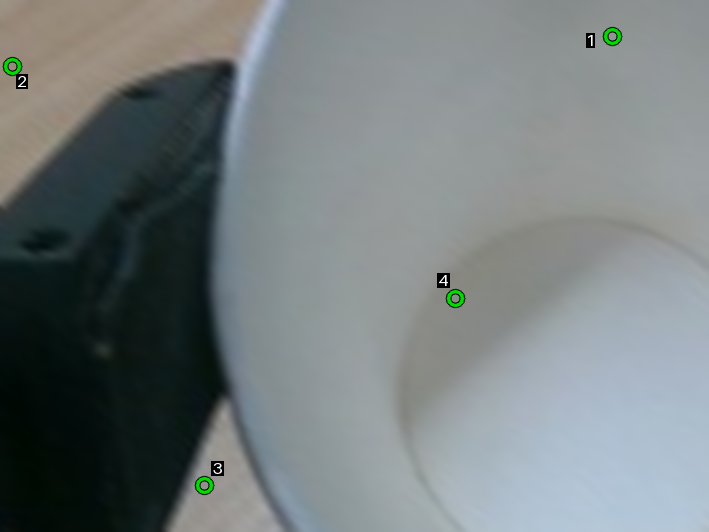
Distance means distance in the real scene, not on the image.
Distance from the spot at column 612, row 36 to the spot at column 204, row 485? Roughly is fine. around 100mm
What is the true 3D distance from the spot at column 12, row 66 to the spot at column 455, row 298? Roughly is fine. around 116mm
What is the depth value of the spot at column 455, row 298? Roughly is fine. around 140mm
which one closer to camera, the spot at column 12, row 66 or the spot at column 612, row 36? the spot at column 612, row 36
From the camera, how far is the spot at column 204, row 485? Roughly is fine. around 176mm
